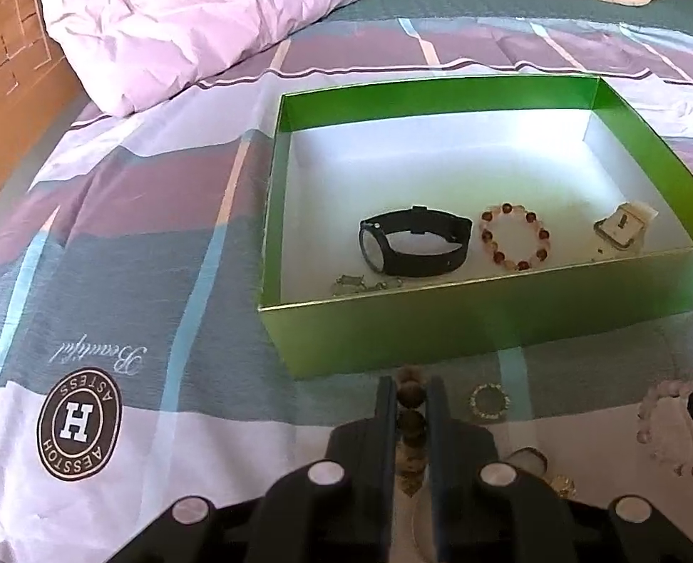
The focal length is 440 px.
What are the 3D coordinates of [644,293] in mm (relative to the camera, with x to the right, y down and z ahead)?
(165, 7, 204)

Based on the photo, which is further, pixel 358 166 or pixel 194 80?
pixel 194 80

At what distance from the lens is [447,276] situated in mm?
273

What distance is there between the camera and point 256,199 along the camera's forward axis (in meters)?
0.345

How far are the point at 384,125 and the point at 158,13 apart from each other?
0.404 meters

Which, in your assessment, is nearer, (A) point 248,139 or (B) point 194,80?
(A) point 248,139

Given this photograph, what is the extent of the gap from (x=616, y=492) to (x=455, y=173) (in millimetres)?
261

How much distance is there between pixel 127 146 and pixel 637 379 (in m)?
0.503

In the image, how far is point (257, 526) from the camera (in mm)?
65

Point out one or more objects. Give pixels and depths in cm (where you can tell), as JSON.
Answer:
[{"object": "black watch", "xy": [414, 244]}, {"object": "pale pink bead bracelet", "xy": [665, 431]}, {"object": "red-and-white bead bracelet", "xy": [514, 238]}, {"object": "green box", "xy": [478, 325], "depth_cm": 21.3}, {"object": "small chain", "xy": [363, 282]}, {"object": "beige watch", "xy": [622, 224], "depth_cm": 21.1}]

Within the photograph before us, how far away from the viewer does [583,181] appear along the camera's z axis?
1.046 ft

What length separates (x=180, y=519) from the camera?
67 mm

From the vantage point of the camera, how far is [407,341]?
219 millimetres

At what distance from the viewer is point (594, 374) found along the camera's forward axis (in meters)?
0.217

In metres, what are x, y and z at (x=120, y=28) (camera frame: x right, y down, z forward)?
(-0.325, -0.340, 0.473)

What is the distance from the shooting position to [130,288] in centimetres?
30.7

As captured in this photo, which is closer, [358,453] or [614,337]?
[358,453]

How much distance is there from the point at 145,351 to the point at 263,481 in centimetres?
12.3
